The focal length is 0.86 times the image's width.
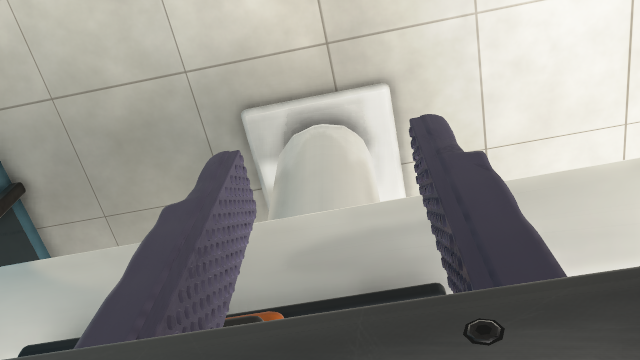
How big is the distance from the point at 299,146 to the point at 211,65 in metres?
0.27

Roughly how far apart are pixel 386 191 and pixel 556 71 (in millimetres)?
434

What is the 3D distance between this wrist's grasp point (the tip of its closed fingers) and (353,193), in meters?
0.70

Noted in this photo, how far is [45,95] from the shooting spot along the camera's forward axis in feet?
3.87

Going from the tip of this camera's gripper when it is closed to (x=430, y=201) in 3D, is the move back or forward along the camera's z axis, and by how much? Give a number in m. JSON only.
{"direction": "back", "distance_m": 0.045}

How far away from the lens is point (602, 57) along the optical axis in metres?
1.13

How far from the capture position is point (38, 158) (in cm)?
124.9

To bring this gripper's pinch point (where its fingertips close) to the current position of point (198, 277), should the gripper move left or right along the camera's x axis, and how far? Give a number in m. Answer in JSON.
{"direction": "left", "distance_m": 0.031}

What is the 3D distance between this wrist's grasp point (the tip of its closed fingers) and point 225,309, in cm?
6.5

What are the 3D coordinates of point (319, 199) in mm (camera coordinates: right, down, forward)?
(-1, 30, 851)

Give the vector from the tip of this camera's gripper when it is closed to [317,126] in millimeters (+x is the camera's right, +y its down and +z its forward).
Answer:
(-8, -105, 943)

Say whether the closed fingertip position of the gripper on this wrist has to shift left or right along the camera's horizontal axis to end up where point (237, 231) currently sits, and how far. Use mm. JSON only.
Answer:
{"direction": "left", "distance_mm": 28}

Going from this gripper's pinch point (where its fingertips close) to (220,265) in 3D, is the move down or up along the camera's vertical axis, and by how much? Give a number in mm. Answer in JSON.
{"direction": "down", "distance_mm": 26}

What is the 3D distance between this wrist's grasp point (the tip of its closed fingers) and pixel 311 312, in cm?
15.1

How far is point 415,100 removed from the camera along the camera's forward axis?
1.18 m

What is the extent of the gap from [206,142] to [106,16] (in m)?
0.32

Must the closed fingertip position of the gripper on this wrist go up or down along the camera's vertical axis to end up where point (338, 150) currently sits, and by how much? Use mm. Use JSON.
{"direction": "up", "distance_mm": 50}

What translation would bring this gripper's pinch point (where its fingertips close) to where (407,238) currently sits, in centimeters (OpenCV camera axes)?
(6.0, 4.7, 21.8)

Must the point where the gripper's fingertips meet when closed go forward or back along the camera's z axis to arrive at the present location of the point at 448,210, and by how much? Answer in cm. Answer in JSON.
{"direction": "back", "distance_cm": 6.8}

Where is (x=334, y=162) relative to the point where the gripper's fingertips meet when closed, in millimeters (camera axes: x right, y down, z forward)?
(22, -26, 783)
